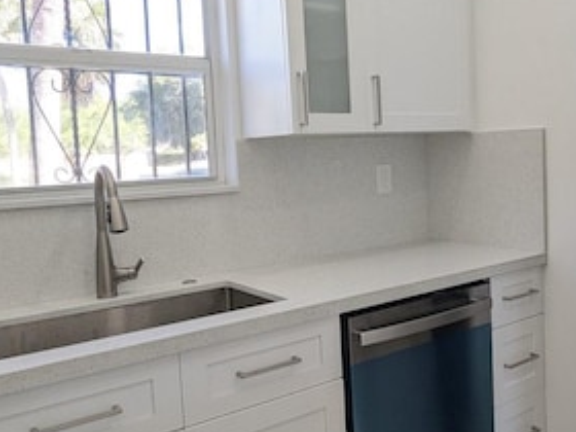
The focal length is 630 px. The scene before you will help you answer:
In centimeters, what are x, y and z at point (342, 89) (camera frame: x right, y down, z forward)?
(20, -44, 217)

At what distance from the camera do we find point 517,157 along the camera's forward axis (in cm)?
236

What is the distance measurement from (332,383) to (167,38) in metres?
1.29

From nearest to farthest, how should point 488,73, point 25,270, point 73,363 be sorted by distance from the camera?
point 73,363 → point 25,270 → point 488,73

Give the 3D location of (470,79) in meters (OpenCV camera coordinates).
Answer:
(0.75, -0.56, 2.49)

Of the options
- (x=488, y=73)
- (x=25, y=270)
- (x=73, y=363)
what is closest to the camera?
(x=73, y=363)

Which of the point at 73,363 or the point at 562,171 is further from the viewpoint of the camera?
the point at 562,171

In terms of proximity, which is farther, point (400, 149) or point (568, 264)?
point (400, 149)

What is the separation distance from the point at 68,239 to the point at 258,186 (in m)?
0.66

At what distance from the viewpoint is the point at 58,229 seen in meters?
2.03

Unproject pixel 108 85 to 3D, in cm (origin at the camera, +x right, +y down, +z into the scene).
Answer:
(-56, -43, 216)

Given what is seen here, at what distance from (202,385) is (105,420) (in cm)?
23

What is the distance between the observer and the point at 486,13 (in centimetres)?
243

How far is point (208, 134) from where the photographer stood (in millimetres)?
2328

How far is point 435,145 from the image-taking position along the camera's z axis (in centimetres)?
275

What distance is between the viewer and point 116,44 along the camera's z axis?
2162mm

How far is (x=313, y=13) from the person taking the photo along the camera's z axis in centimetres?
210

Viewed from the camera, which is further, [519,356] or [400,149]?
[400,149]

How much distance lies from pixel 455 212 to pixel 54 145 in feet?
5.16

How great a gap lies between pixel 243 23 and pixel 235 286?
2.98ft

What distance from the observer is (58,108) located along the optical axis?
6.85ft

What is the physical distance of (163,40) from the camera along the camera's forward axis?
224 cm

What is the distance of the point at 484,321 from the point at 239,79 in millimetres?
1218
